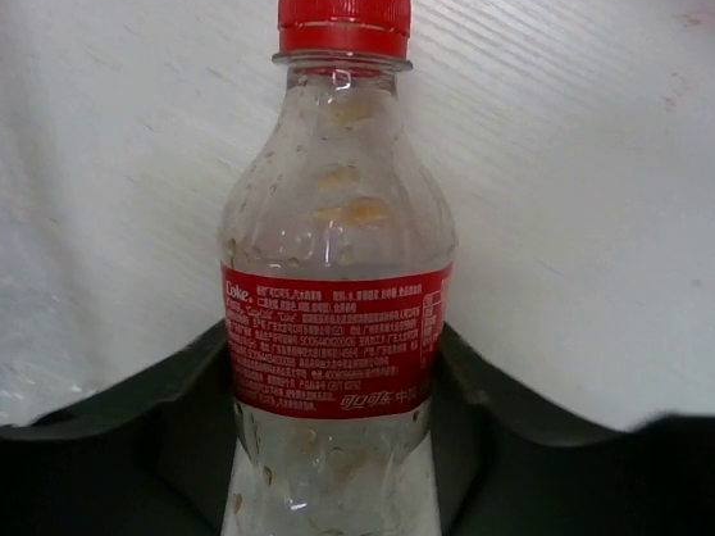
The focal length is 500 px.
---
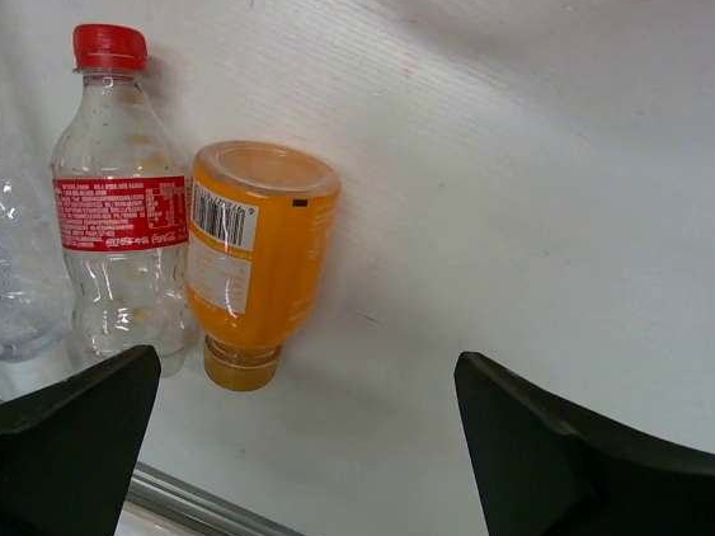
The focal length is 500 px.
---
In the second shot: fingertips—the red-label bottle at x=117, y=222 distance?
12 cm.

